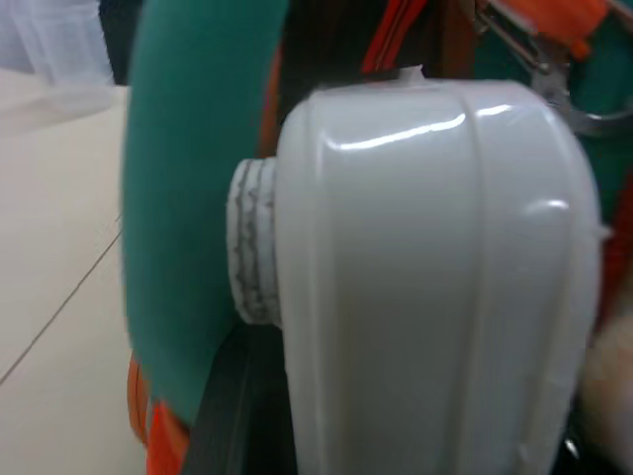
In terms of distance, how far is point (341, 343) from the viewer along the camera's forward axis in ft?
0.179

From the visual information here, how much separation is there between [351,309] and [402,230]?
13mm

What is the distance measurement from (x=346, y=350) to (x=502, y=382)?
23mm

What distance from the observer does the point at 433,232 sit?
5.1 cm

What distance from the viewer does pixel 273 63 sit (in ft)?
0.213

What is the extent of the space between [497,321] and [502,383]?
0.010 metres

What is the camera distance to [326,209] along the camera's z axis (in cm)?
5.2

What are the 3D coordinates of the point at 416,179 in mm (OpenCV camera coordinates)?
(13, -8, 52)

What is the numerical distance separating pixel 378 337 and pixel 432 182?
0.022 meters

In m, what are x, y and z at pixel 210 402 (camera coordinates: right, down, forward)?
(-0.017, 0.026, 0.061)

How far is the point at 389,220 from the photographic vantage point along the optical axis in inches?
2.03

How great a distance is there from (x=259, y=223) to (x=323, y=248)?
12 millimetres

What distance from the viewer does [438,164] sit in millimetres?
52

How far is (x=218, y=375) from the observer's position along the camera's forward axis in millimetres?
63

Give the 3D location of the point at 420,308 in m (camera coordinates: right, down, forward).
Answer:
(0.014, 0.009, 0.053)

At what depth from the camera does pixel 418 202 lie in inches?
2.02

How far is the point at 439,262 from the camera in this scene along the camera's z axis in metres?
0.051

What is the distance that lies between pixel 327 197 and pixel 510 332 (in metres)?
0.031
